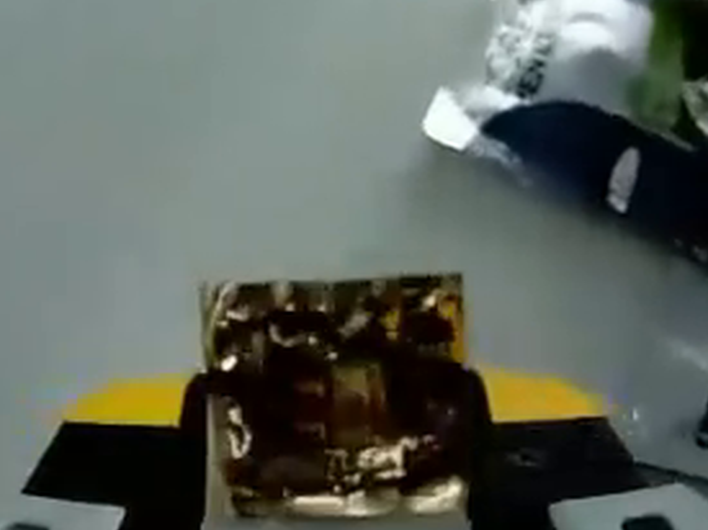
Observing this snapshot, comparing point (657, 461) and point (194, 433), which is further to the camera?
point (657, 461)

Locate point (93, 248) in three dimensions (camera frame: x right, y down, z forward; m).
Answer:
(-0.077, -0.002, 0.149)

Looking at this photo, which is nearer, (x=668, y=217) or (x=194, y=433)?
(x=194, y=433)

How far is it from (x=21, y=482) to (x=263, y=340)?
86 mm

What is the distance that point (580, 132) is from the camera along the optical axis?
0.161 m

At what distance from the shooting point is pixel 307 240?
6.00 inches

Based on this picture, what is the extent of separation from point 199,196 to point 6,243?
67 mm

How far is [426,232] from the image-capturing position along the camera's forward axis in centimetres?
15.4

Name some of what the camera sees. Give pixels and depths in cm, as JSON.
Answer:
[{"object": "white table", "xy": [83, 24], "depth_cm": 17.4}, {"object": "sachets", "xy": [650, 114], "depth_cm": 16.3}]

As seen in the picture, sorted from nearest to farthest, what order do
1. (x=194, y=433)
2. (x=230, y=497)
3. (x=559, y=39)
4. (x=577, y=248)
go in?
1. (x=194, y=433)
2. (x=230, y=497)
3. (x=577, y=248)
4. (x=559, y=39)

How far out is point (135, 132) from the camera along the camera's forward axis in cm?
16.1

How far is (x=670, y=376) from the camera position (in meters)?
0.141

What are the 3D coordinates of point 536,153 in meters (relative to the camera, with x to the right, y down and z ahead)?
(0.057, -0.032, 0.159)

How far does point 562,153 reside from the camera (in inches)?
6.26

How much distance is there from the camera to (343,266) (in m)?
0.150

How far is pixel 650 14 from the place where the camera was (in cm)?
17.8

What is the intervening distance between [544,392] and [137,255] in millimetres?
114

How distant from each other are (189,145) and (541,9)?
13.6 centimetres
